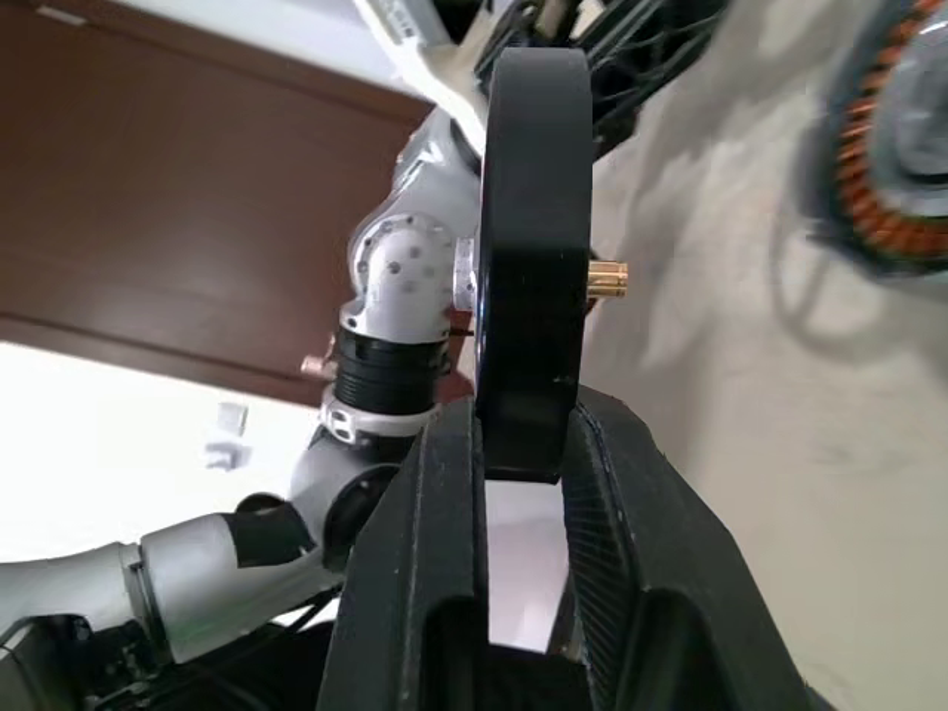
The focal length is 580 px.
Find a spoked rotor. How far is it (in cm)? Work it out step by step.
Position in the image: (535, 224)
Edge pixels: (479, 262), (587, 266)
Span in pixels = sqrt((587 - 479)**2 + (266 - 262)**2) = 108 px
Real span ~ 1.6 cm
Distance = focal length * real span / span in pixels = 580 * 1.6 / 108 = 8.6 cm
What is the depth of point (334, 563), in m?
0.299
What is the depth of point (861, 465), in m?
0.156
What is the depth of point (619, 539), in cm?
6.4
